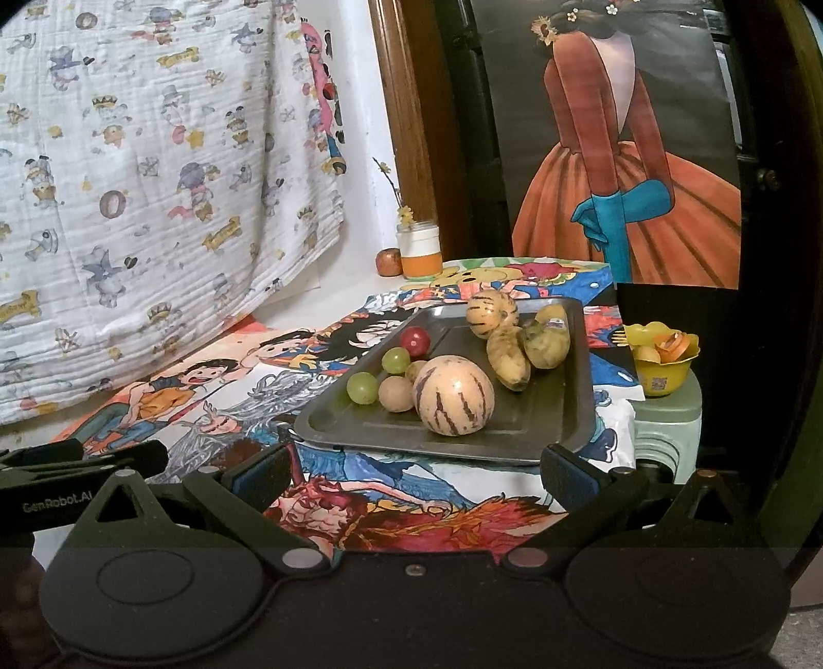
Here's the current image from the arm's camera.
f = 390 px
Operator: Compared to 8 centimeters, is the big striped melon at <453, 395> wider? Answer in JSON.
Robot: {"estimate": false}
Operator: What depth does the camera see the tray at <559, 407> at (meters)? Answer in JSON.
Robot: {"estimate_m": 0.243}
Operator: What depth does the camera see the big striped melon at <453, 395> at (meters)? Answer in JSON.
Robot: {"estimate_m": 0.219}
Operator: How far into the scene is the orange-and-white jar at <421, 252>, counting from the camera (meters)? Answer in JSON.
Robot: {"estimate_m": 0.685}
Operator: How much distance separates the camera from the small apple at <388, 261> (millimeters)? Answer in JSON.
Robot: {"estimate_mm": 752}
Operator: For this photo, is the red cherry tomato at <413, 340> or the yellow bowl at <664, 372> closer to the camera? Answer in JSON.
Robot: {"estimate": "red cherry tomato"}
